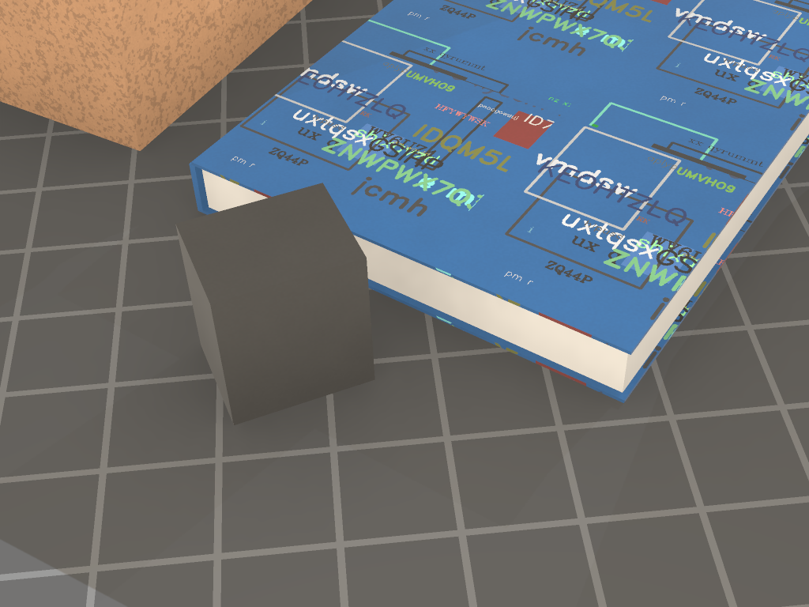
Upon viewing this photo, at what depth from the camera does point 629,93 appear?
35.7cm

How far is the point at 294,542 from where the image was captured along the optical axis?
0.892ft

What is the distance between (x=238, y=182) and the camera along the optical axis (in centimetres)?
33.3

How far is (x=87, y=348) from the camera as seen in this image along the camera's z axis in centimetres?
31.6

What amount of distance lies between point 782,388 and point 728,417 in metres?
0.017

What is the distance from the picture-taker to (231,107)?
15.31 inches

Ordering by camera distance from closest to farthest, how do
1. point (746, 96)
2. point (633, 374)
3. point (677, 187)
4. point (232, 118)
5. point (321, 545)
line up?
point (321, 545) < point (633, 374) < point (677, 187) < point (746, 96) < point (232, 118)

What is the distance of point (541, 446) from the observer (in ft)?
0.948

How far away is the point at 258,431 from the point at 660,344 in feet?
0.332

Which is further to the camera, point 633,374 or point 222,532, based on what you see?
point 633,374

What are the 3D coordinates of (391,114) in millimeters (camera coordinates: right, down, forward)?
(-4, -54, 353)

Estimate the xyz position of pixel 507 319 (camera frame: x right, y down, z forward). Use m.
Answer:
(0.025, 0.004, 0.307)

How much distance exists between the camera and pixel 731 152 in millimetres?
336

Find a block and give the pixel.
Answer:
(279, 301)

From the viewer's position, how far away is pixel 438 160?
1.108 ft

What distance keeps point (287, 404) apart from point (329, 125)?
91 mm

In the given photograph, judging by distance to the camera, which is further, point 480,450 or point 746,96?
point 746,96

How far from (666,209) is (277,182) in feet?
0.336
